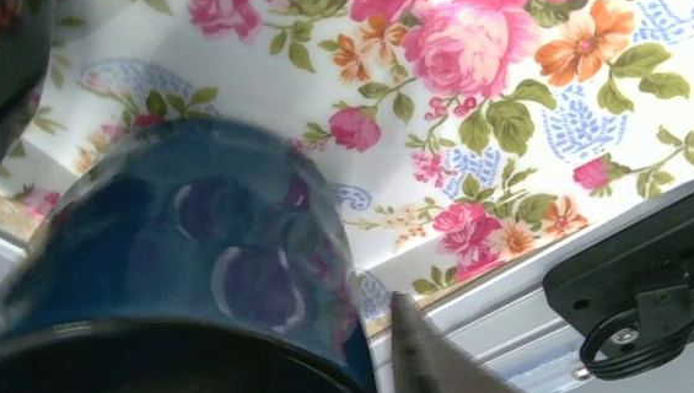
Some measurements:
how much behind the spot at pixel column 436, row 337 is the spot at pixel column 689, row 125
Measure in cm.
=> 4.6cm.
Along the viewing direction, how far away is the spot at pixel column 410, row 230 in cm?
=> 18.5cm.
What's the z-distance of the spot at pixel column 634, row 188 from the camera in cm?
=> 15.6cm.
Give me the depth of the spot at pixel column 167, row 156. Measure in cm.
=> 13.5cm.
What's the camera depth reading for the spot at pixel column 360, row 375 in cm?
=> 10.6cm.
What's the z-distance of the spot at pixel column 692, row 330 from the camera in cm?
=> 20.9cm.
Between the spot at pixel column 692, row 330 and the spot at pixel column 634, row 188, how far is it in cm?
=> 9.6cm.
